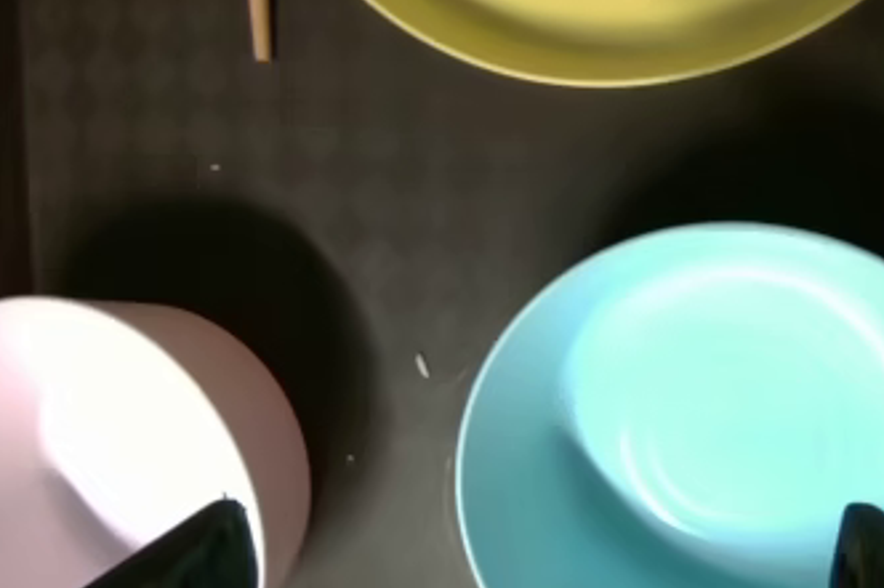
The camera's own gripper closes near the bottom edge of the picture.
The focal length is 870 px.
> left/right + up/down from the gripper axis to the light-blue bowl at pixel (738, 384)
Right: 5.1 centimeters and down: 4.8 centimeters.
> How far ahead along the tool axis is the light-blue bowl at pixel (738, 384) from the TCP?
About 11.5 centimeters.
